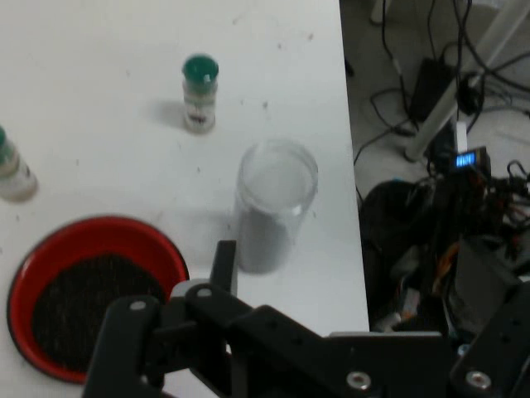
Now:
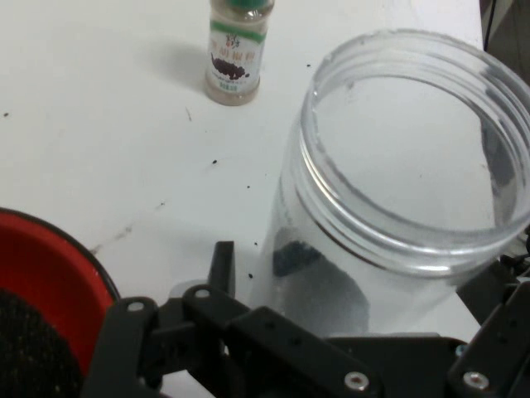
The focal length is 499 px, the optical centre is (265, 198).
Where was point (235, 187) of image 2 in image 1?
[212, 182]
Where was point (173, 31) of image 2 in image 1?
[158, 92]
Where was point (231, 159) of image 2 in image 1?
[207, 166]
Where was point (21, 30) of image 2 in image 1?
[70, 107]
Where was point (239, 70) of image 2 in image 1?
[203, 118]
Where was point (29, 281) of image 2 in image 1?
[126, 246]
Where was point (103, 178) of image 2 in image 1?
[141, 189]
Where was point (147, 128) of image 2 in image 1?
[158, 157]
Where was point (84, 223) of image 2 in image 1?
[138, 214]
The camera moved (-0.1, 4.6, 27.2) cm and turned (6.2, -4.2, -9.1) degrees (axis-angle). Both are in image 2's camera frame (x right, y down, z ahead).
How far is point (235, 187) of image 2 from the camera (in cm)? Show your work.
In image 1: (212, 182)
Lens distortion: small
Corrected for the turn = (212, 182) rotated by (-6.2, 4.2, 9.1) degrees = (248, 231)
Shift in y = 231 - 187 = 44 px
Pixels from centre = 231 - 198 = 33 px
Depth = (focal length * move down - pixels from centre * move ahead) / shift = (499 * 4.6 - 33 * 27.2) / 44 = (2295.4 - 897.6) / 44 = 1397.8 / 44 = 31.8 cm
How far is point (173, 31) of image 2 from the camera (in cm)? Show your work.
In image 1: (158, 92)
Lens distortion: small
Corrected for the turn = (158, 92) rotated by (-6.2, 4.2, 9.1) degrees = (210, 136)
Shift in y = 136 - 31 = 105 px
Pixels from centre = 136 - 198 = -62 px
Depth = (focal length * move down - pixels from centre * move ahead) / shift = (499 * 4.6 - (-62) * 27.2) / 105 = (2295.4 - (-1686.4)) / 105 = 3981.8 / 105 = 37.9 cm
